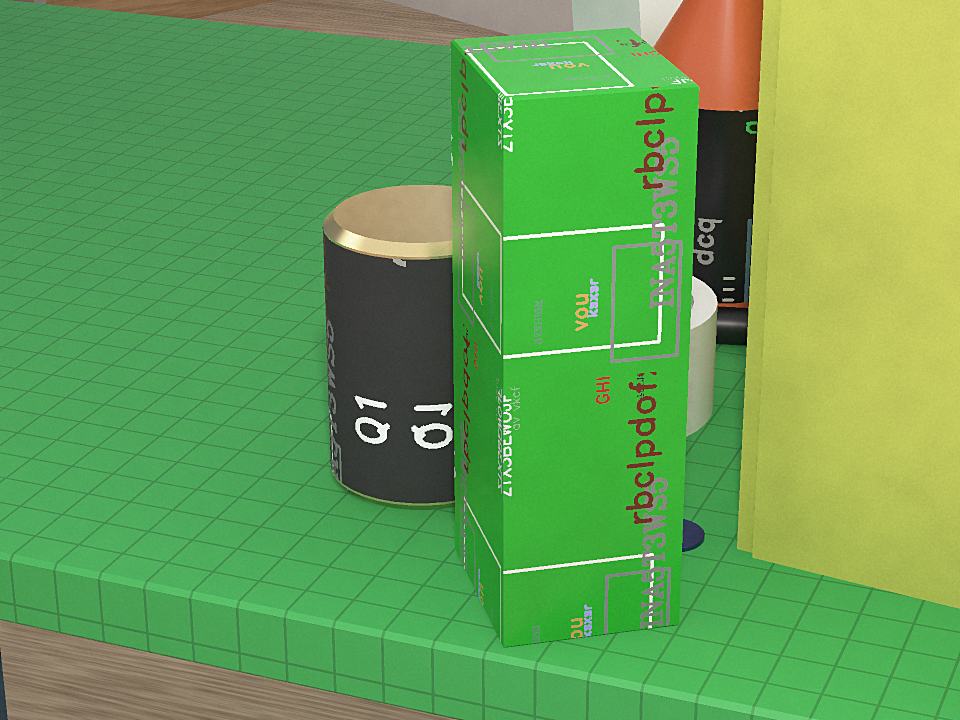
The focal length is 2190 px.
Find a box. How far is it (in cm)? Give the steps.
Position in the image: (571, 328)
Edges: (575, 31), (575, 638)
Apparent size = 638 - 31 = 607 px
Physical size ≈ 20.8 cm
Depth = focal length · physical size / apparent size = 2190 · 20.8 / 607 = 75.0 cm
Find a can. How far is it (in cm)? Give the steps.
Position in the image: (391, 345)
Edges: (387, 187), (390, 506)
Apparent size = √((390 - 387)² + (506 - 187)²) = 319 px
Physical size ≈ 12.4 cm
Depth = focal length · physical size / apparent size = 2190 · 12.4 / 319 = 85.1 cm
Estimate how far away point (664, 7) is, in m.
1.131
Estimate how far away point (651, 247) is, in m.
0.705
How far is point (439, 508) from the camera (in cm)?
84.6
